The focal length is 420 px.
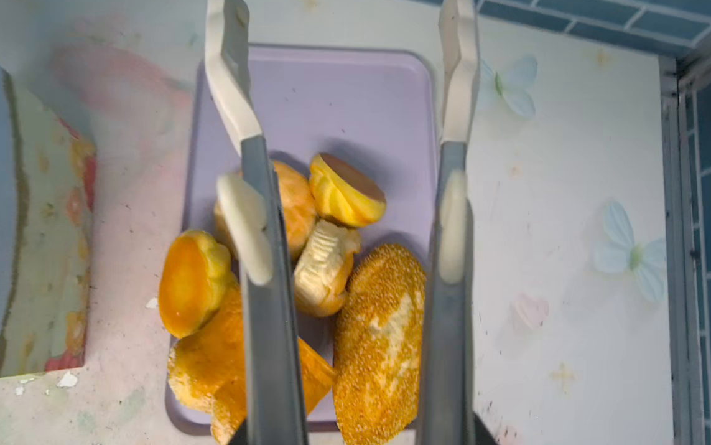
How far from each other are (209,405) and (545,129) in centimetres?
45.0

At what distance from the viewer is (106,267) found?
0.425 metres

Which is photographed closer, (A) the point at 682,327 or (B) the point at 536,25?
(A) the point at 682,327

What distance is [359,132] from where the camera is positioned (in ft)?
1.565

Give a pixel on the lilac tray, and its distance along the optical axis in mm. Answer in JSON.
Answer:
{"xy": [328, 94], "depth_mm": 484}

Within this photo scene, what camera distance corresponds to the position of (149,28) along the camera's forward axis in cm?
48.2

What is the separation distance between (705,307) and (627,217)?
0.476 ft

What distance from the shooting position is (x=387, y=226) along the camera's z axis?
45.7 cm

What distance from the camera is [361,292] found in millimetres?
395

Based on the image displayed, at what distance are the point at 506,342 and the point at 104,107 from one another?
19.49 inches

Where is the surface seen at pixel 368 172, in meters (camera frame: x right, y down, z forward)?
(0.015, -0.052, 0.467)

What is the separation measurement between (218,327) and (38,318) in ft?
0.458

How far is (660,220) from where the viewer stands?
0.493 m

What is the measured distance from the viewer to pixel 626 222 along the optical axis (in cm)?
48.9

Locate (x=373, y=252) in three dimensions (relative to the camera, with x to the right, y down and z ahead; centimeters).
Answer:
(1.8, 2.8, 42.1)

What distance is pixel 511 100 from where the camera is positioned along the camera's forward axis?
1.667 feet

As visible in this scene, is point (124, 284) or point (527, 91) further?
point (527, 91)

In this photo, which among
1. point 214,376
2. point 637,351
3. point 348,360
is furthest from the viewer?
point 637,351
